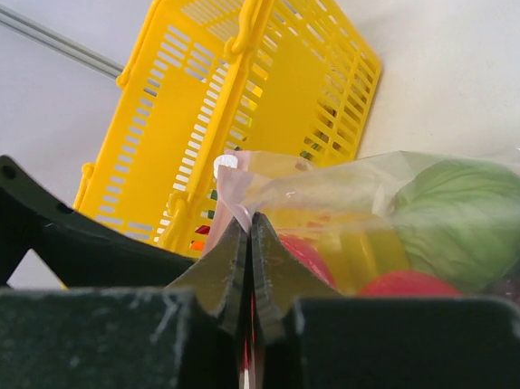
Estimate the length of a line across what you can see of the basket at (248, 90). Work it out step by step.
True span ≈ 35.7 cm
Opposite edges: (126, 63), (358, 150)
Apparent span = √((358 - 126)² + (150 - 63)²) = 248 px
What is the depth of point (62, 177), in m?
0.899
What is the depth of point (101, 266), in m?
0.214
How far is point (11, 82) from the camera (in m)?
0.838
